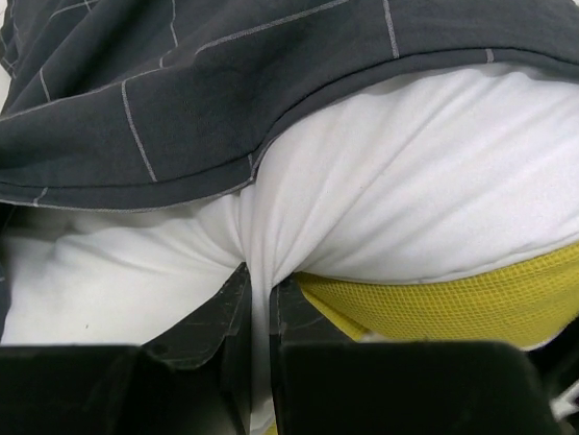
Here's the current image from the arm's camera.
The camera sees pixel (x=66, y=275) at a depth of 16.7 centimetres.
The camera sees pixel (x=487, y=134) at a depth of 11.5 centimetres.
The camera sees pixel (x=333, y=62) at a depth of 12.5 centimetres.
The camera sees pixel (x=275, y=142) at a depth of 13.1 centimetres.
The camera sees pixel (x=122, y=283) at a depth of 15.9 centimetres.
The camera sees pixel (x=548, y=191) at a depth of 11.3 centimetres.
